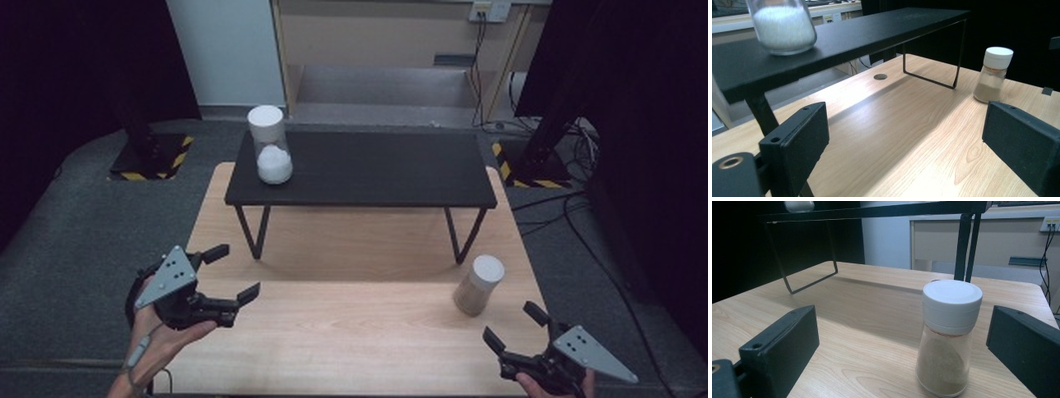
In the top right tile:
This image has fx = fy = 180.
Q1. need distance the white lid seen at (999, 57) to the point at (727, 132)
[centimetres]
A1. Around 76.1 centimetres.

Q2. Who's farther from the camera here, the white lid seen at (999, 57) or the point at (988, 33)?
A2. The point at (988, 33) sits farther back.

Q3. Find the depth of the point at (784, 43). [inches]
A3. 8.8 inches.

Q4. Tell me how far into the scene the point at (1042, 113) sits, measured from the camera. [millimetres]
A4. 478 millimetres, roughly.

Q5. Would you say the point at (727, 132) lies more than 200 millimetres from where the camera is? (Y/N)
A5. Y.

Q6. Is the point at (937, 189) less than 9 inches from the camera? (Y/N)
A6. N.

